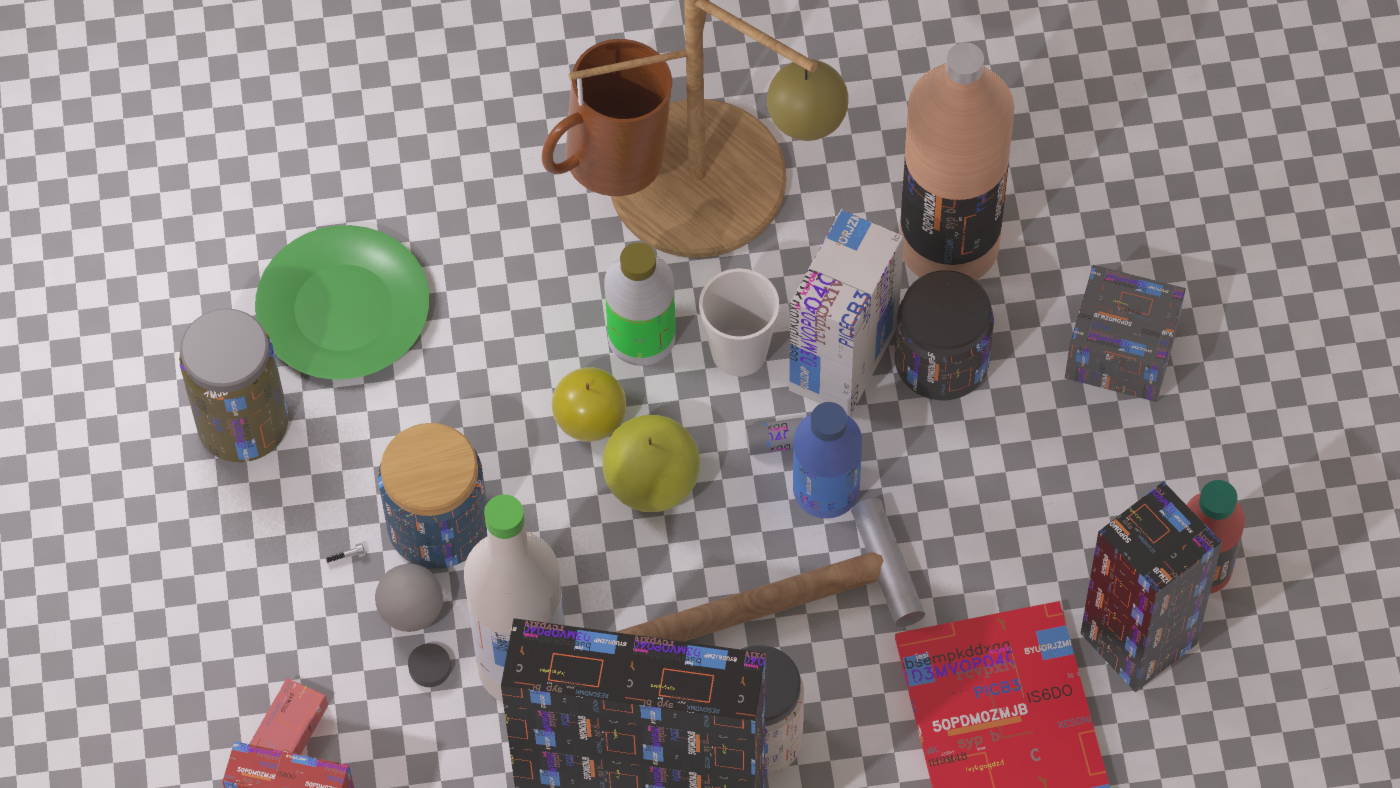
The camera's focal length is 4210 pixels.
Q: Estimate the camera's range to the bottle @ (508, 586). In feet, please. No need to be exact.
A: Around 11 feet.
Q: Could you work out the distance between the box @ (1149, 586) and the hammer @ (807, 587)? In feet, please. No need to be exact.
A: Around 1 foot.
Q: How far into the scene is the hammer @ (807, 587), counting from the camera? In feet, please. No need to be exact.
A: Around 12 feet.
